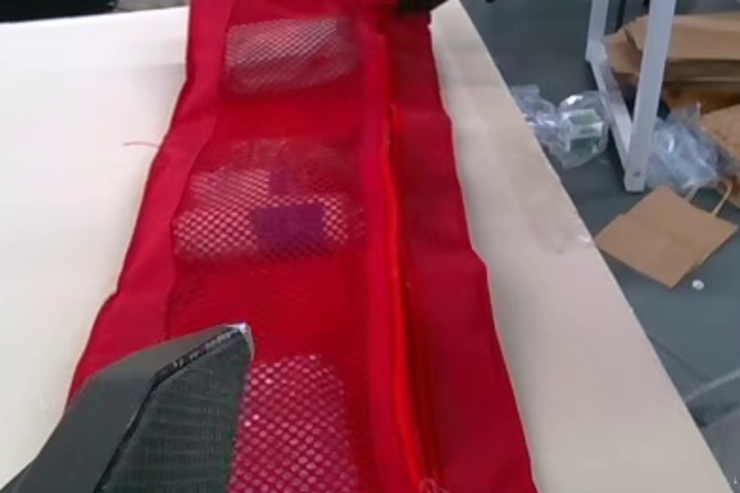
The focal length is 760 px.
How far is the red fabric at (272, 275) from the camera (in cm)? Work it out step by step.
Real span ≈ 17.2 cm
Opposite edges: (97, 317), (466, 230)
Span in pixels = √((466 − 97)² + (317 − 230)²) = 379 px
Distance = focal length × real span ÷ span in pixels = 760 × 17.2 ÷ 379 = 34.5 cm
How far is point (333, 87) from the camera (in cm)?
46.8
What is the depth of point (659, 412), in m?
0.290
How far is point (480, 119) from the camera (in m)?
0.447
